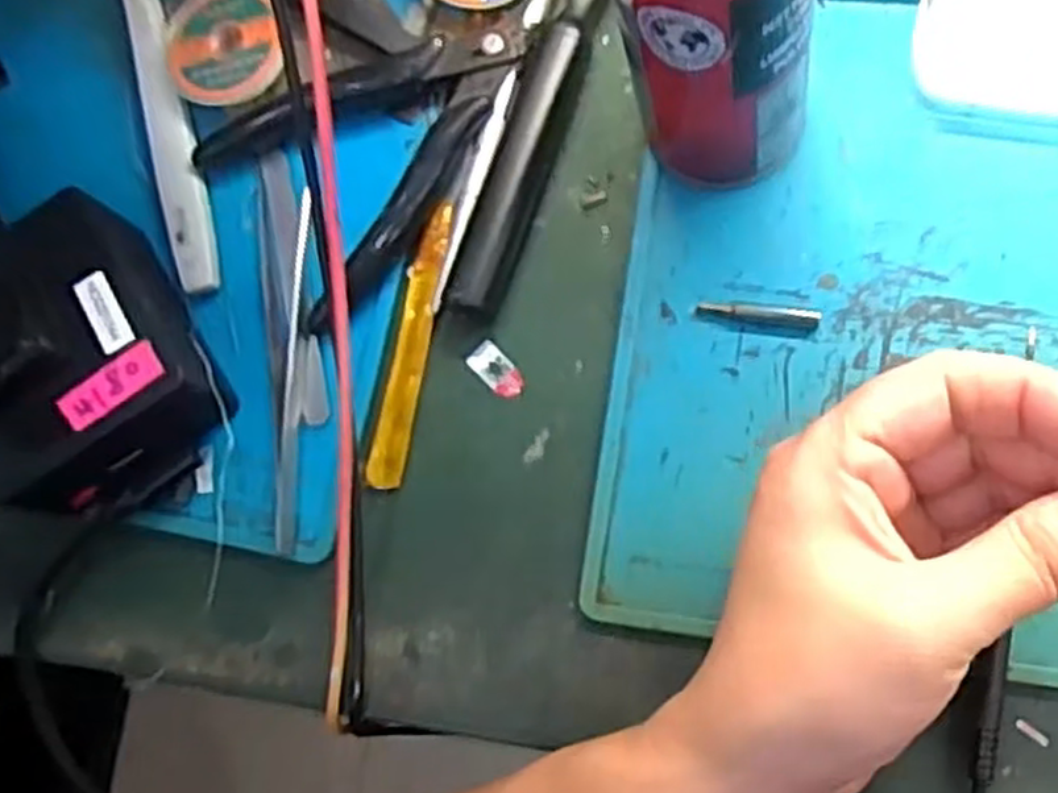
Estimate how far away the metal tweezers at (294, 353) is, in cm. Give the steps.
Edges: (273, 152), (296, 552)
Physical span across the line of sight: about 13.1 cm
Apparent span = sqrt((296 - 273)^2 + (552 - 152)^2) = 401 px
Focal length: about 950 px
Distance = focal length * physical span / apparent span = 950 * 13.1 / 401 = 31.0 cm
